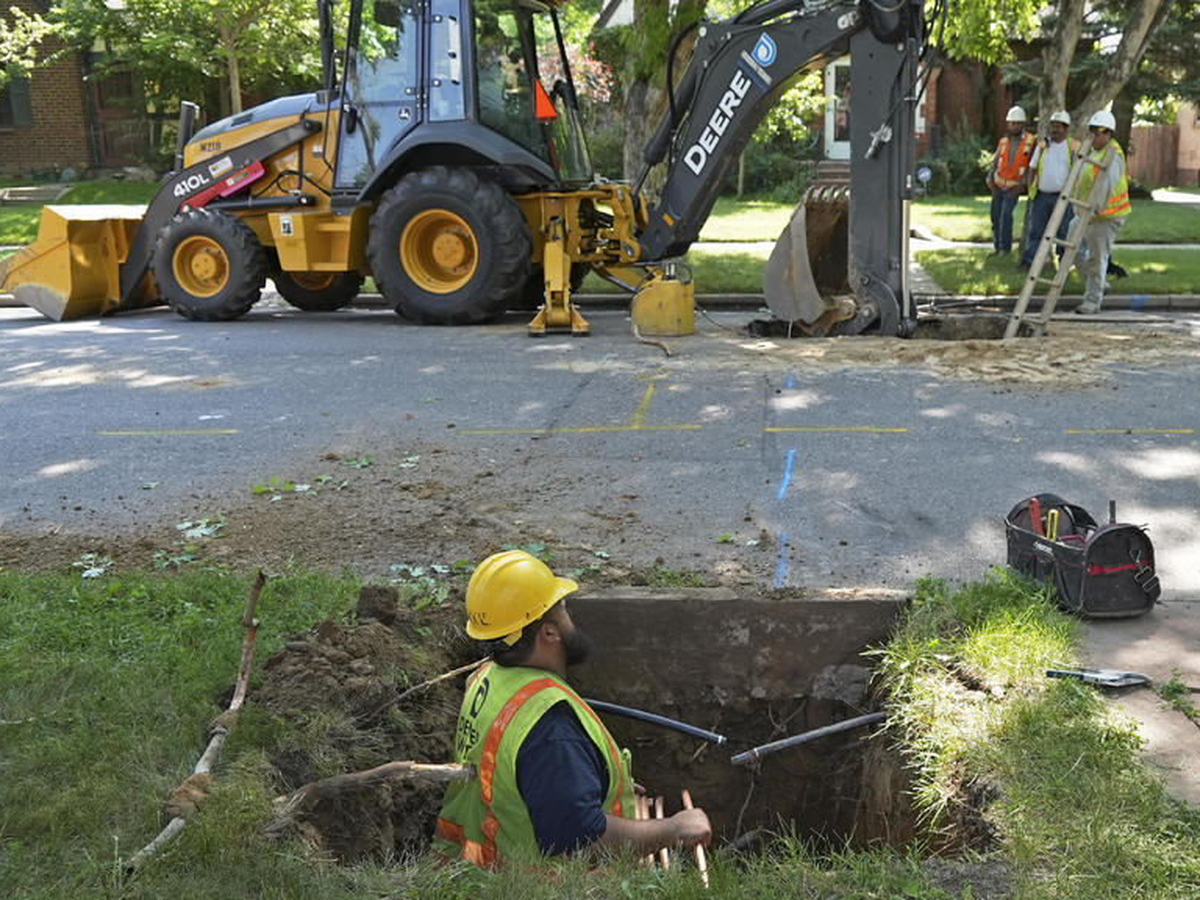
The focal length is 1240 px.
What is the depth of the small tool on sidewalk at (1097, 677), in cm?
415.2
